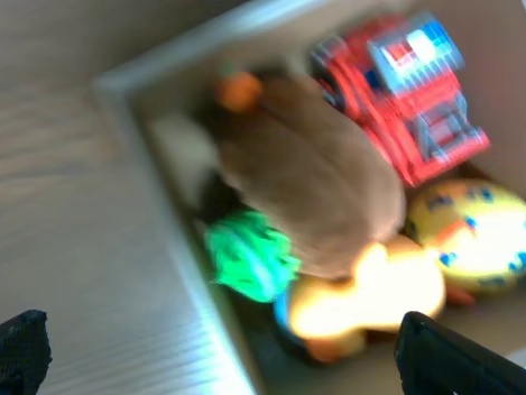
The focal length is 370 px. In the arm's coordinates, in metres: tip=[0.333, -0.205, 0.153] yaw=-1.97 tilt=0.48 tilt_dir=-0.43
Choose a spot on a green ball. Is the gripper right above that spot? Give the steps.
Green ball: pixel (255, 263)
Spot straight below the gripper: (212, 268)
Offset right in the picture ≈ 0.022 m
Offset up in the picture ≈ 0.005 m
Picture right, in the arm's axes = (cos(yaw), sin(yaw)) = (cos(-1.97), sin(-1.97)) = (-0.389, -0.921)
Picture up, in the arm's axes = (-sin(yaw), cos(yaw)) = (0.921, -0.389)
Move = offset right · picture right + offset up · picture up = 0.022 · (-0.389, -0.921) + 0.005 · (0.921, -0.389) = (-0.004, -0.022) m
Goal = tip + move = (0.333, -0.205) + (-0.004, -0.022) = (0.329, -0.227) m
Length of the move = √((-0.004)² + (-0.022)²) = 0.022 m
Lined up (within 0.02 m)? 0.022 ≥ 0.02, so no
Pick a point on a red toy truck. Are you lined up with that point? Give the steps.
Red toy truck: pixel (385, 67)
Spot straight below the gripper: (212, 268)
Offset right in the picture ≈ 0.086 m
Offset up in the picture ≈ 0.103 m
Picture right, in the arm's axes = (cos(yaw), sin(yaw)) = (cos(-1.97), sin(-1.97)) = (-0.389, -0.921)
Picture up, in the arm's axes = (-sin(yaw), cos(yaw)) = (0.921, -0.389)
Move = offset right · picture right + offset up · picture up = 0.086 · (-0.389, -0.921) + 0.103 · (0.921, -0.389) = (0.061, -0.119) m
Goal = tip + move = (0.333, -0.205) + (0.061, -0.119) = (0.394, -0.324) m
Length of the move = √(0.061² + (-0.119)²) = 0.134 m
Lined up (within 0.02 m)? 0.134 ≥ 0.02, so no
